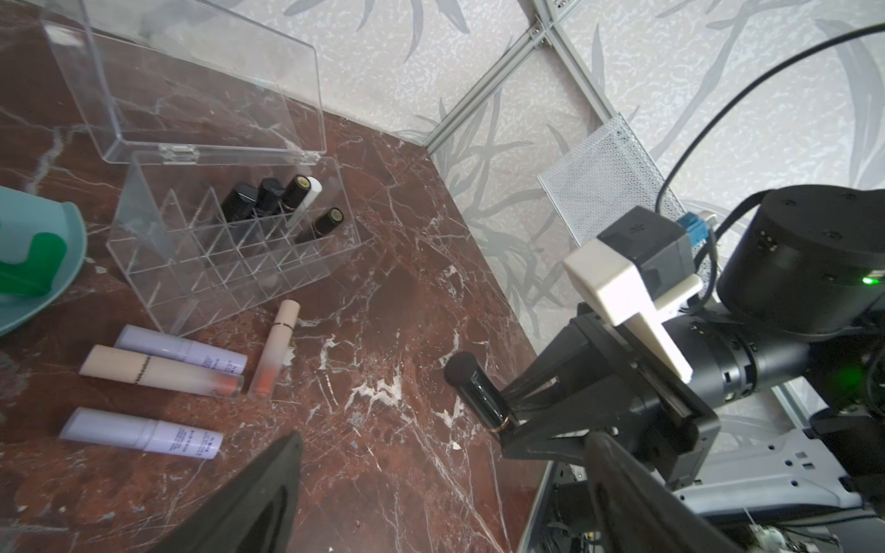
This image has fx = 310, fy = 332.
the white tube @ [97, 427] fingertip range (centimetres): 23
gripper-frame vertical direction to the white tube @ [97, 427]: down
